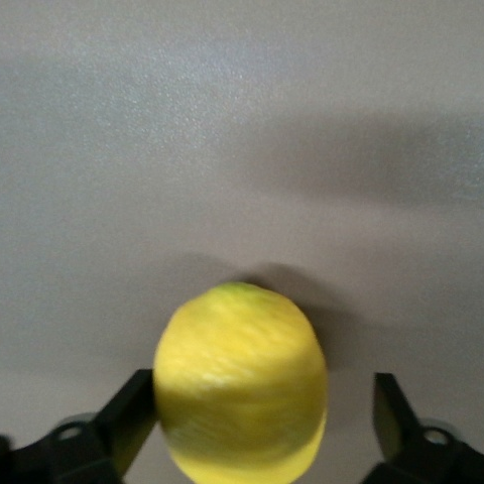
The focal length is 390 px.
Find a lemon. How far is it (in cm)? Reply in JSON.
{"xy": [241, 378], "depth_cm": 12.3}
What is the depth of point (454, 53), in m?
0.143
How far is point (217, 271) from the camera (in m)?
0.172
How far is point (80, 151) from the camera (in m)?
0.162
